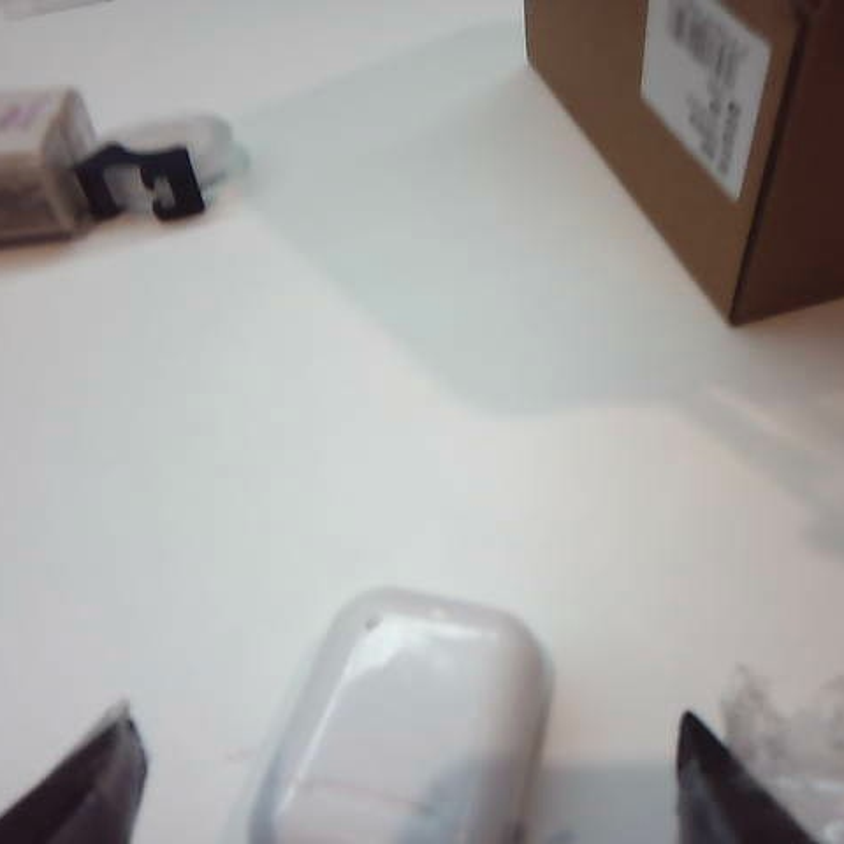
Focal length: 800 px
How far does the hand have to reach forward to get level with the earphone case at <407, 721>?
3 centimeters.
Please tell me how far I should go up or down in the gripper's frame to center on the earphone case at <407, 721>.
Down by 3 centimeters.
